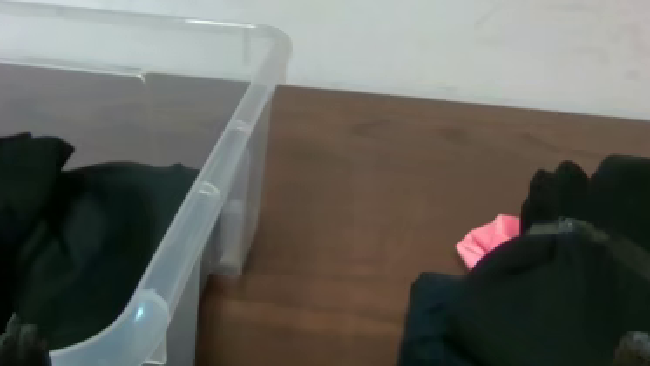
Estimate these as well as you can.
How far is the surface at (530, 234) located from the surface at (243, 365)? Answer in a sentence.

The distance from the surface at (530, 234) to the surface at (243, 365) is 16.3 centimetres.

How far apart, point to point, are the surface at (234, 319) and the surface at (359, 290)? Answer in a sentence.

The actual distance between the surface at (234, 319) and the surface at (359, 290) is close to 8.0 centimetres.

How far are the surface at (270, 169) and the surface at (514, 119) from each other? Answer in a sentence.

Between the surface at (270, 169) and the surface at (514, 119), the distance is 27.8 centimetres.

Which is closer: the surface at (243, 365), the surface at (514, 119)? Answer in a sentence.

Of the surface at (514, 119) and the surface at (243, 365), the one nearer the lens is the surface at (243, 365).

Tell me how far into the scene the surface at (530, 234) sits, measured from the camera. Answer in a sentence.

In camera coordinates, the surface at (530, 234) has a depth of 25.7 centimetres.

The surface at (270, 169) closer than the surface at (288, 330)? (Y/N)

N.

